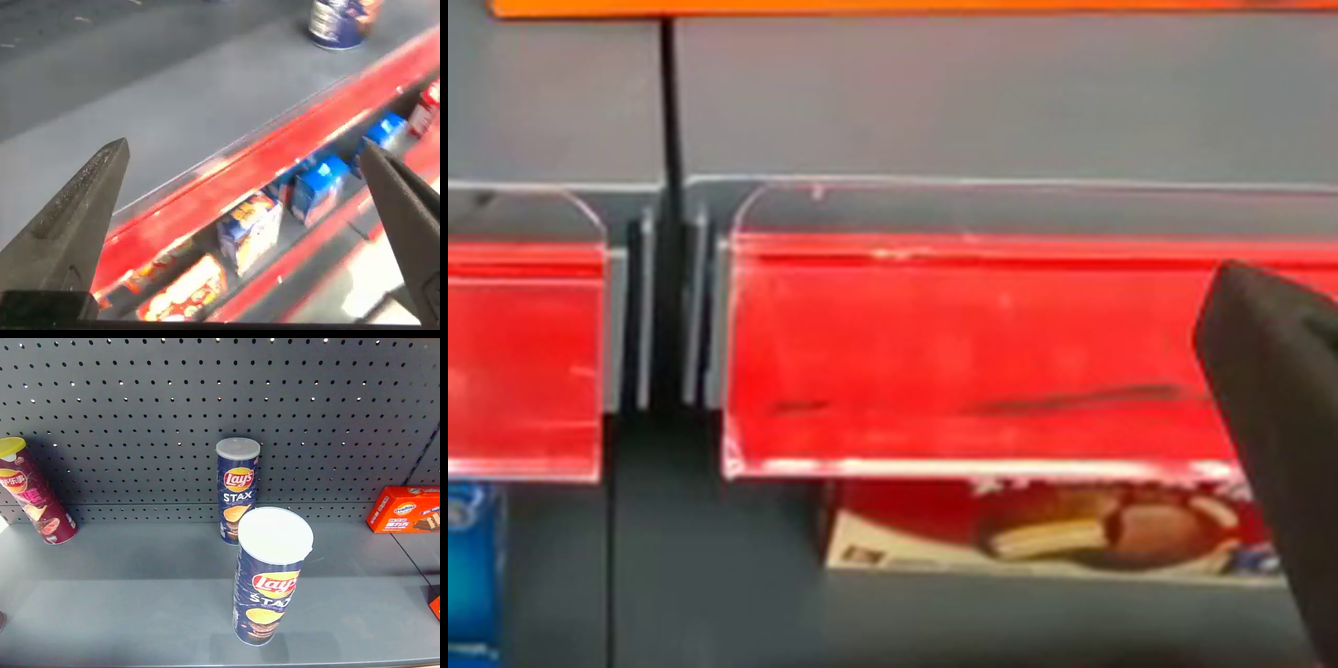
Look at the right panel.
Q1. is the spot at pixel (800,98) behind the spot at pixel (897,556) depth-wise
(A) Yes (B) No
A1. B

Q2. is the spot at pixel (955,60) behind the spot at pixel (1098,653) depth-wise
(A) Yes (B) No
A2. B

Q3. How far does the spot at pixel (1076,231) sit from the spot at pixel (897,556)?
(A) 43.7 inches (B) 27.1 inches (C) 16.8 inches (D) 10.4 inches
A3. C

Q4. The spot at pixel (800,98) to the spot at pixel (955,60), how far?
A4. 1.1 inches

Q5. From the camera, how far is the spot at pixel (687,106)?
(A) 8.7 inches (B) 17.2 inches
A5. A

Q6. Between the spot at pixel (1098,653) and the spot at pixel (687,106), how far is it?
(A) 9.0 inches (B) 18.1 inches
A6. B

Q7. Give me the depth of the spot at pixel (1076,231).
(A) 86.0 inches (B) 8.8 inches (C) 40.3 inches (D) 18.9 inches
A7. B

